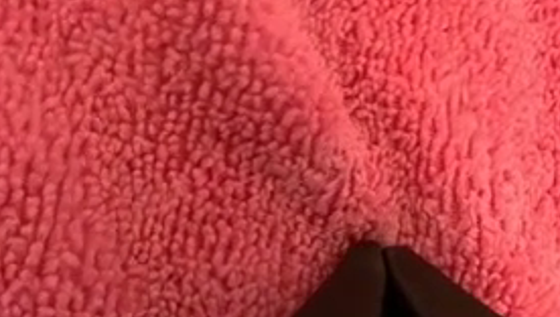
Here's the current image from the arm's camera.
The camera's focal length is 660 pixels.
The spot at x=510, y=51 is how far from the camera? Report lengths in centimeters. 11.7
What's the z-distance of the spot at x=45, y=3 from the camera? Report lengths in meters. 0.096
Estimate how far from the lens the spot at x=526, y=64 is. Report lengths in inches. 4.7
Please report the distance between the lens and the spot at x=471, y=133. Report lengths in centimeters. 10.9
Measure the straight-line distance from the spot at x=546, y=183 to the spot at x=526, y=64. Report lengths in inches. 0.9
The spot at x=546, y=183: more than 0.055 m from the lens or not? yes
